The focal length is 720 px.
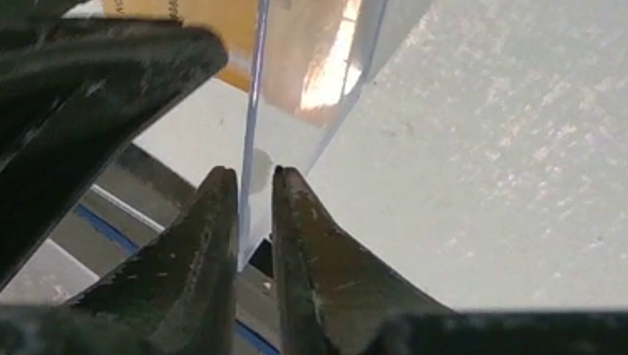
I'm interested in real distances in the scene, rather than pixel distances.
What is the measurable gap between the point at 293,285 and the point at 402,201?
13.5cm

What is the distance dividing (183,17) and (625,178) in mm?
114

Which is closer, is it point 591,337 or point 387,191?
point 591,337

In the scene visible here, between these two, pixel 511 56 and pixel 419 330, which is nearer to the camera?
pixel 419 330

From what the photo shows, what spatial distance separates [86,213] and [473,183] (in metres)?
0.209

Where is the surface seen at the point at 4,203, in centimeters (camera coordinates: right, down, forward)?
(-6.1, 0.5, 13.8)

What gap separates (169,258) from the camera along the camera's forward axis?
3.72 inches

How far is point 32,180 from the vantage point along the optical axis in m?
0.140

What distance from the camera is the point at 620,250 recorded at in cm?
19.1

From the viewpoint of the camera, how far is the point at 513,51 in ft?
0.533

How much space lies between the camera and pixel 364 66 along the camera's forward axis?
18.9 centimetres

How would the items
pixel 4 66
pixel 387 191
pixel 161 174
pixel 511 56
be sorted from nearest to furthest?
pixel 4 66, pixel 511 56, pixel 387 191, pixel 161 174

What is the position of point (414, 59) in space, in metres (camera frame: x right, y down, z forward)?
(0.024, -0.029, 0.179)

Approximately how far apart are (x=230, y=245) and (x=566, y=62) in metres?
0.092

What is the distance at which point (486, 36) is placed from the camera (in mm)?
163

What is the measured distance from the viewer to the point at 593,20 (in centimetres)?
14.7

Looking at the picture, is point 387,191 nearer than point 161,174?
Yes

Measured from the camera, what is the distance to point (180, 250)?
97 millimetres

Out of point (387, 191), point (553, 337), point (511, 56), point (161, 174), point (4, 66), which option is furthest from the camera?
point (161, 174)

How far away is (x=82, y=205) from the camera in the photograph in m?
0.336

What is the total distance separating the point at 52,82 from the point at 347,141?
0.106m

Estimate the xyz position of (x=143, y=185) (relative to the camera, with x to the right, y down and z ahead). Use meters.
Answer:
(-0.072, 0.003, 0.299)
